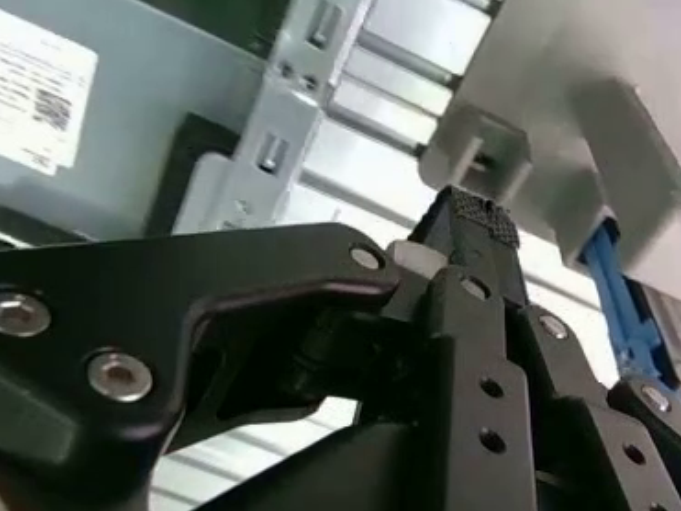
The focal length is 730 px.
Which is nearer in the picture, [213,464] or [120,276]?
[120,276]

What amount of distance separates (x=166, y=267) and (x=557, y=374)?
61 millimetres

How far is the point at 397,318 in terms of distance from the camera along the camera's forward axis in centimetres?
11.3

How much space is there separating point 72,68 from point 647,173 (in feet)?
0.63

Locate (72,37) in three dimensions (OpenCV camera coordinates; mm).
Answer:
(-72, -58, 205)

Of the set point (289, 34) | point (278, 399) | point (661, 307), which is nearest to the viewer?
point (278, 399)

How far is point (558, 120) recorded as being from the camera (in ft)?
1.15

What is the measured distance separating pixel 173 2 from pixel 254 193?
0.06 metres

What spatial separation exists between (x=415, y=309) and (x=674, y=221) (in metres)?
0.14

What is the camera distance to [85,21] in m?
0.20

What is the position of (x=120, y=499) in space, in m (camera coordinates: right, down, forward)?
(-0.022, 0.025, 0.076)

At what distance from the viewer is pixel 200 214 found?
0.701 ft

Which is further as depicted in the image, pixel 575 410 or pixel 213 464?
pixel 213 464

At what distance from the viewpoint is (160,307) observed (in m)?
0.09

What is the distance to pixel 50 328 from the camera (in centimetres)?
7.9

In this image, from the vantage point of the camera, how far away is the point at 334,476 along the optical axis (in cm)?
8.1

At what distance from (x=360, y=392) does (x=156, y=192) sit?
0.424 ft

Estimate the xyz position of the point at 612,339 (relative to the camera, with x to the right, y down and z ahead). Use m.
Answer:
(0.109, 0.034, 0.282)

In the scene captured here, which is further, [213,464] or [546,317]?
[213,464]

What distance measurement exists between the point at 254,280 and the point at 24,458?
37 millimetres

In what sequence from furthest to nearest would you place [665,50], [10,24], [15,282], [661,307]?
[665,50] > [661,307] > [10,24] > [15,282]

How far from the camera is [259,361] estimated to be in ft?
0.35

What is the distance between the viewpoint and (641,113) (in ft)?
0.98
